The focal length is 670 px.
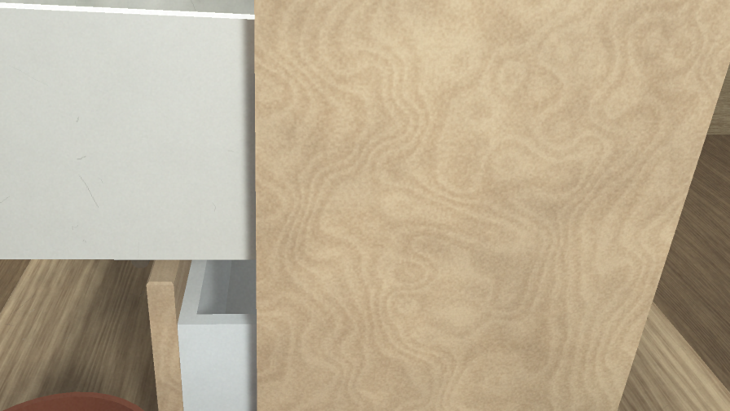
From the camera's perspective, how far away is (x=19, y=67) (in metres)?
0.26

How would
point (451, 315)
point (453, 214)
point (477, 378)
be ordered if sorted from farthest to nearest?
point (477, 378) > point (451, 315) > point (453, 214)

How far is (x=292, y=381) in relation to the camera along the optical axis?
32.1cm

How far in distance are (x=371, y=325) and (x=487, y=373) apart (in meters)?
0.07

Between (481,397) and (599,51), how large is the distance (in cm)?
17.7

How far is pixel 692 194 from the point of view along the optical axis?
2.59 meters

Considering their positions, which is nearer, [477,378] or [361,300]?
[361,300]

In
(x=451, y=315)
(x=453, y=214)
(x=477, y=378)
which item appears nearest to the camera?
(x=453, y=214)

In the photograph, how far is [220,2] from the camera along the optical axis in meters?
0.61

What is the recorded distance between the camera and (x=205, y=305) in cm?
36.5

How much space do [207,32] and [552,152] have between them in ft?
0.48

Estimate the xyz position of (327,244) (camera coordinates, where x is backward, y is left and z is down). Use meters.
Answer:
(-0.287, 0.016, 0.017)

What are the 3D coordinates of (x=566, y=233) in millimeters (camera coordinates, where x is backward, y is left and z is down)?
(-298, -89, 12)

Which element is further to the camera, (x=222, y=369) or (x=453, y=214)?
(x=222, y=369)

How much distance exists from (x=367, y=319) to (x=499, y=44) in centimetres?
13.4

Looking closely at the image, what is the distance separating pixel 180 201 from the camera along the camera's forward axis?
288mm

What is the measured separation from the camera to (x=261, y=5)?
0.24 meters

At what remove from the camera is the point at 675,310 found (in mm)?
1886

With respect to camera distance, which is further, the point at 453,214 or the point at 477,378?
the point at 477,378

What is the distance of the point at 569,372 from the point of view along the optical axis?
1.105 ft

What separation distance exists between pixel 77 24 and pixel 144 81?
0.100 ft

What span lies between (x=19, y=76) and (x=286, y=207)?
0.371ft

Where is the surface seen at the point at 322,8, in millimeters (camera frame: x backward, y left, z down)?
(-241, 15, -70)
